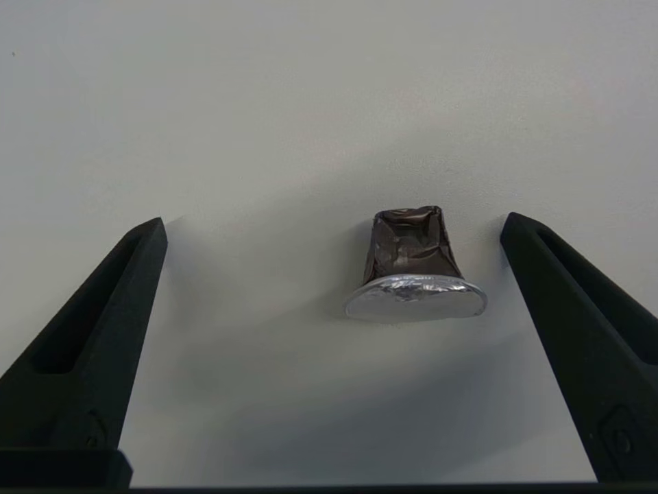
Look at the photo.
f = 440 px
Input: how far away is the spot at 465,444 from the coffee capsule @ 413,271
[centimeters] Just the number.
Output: 6.4
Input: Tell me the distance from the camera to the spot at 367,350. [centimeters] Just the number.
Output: 13.5
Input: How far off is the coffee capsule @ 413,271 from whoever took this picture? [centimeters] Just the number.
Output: 10.8
